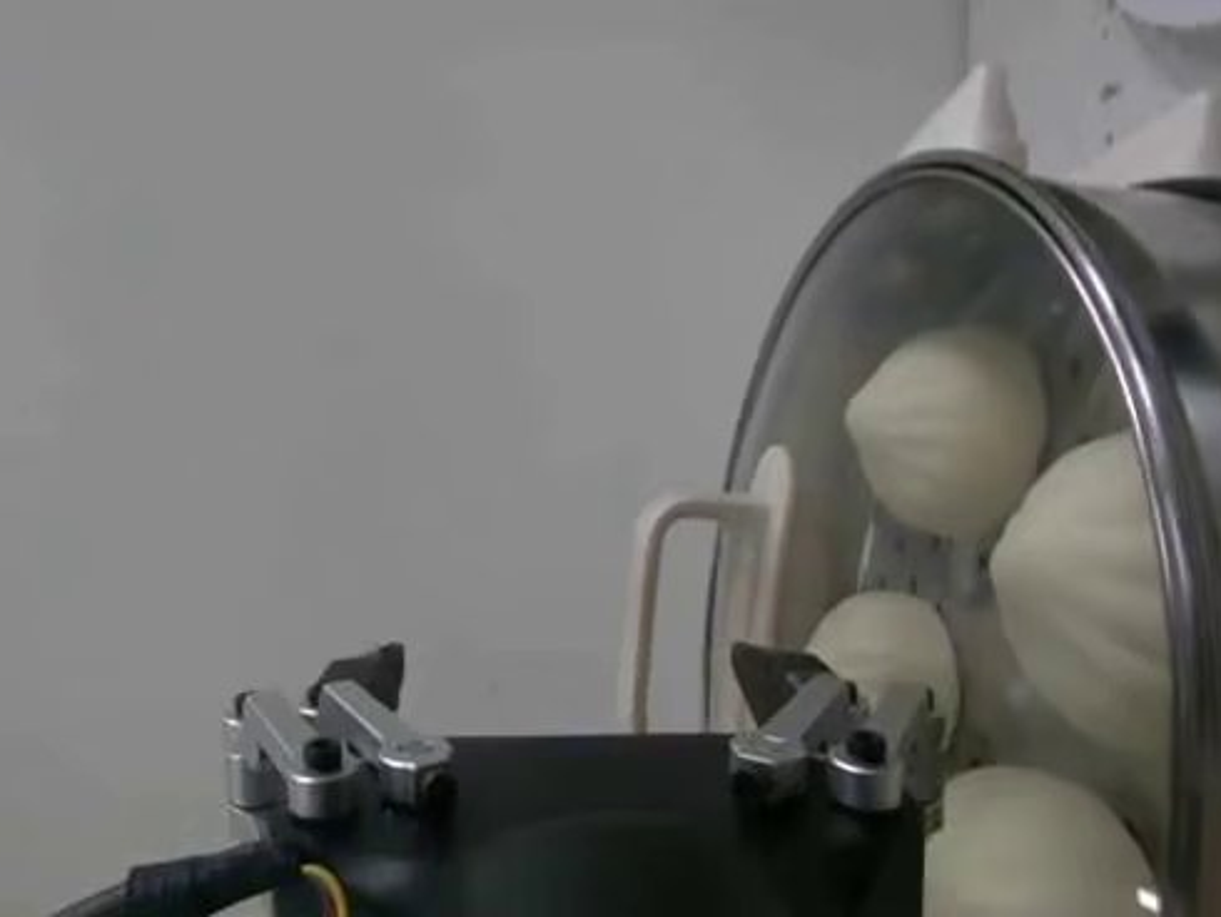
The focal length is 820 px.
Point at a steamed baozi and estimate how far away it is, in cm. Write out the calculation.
Position in the image: (948, 409)
Edge pixels: (880, 502), (1028, 354)
Size in the image = √((1028 − 880)² + (502 − 354)²) = 209 px
True size ≈ 7.0 cm
Depth = focal length × true size / size in the image = 820 × 7.0 / 209 = 27.5 cm
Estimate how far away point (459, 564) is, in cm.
58.9
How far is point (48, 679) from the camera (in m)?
0.559
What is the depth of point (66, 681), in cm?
56.0
